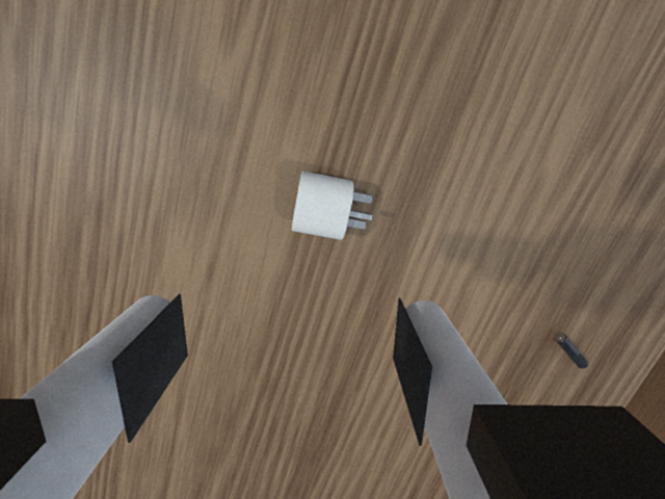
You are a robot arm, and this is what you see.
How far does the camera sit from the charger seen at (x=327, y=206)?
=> It's roughly 248 mm from the lens.
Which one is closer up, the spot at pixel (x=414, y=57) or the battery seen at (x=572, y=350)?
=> The spot at pixel (x=414, y=57) is nearer the lens.
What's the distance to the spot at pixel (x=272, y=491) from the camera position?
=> About 382 mm from the camera.
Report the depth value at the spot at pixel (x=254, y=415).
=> Looks like 349 mm.
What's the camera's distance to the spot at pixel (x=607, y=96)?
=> Maybe 270 mm.
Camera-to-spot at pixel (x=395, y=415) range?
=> I'd say 357 mm.
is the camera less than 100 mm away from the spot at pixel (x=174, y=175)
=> No
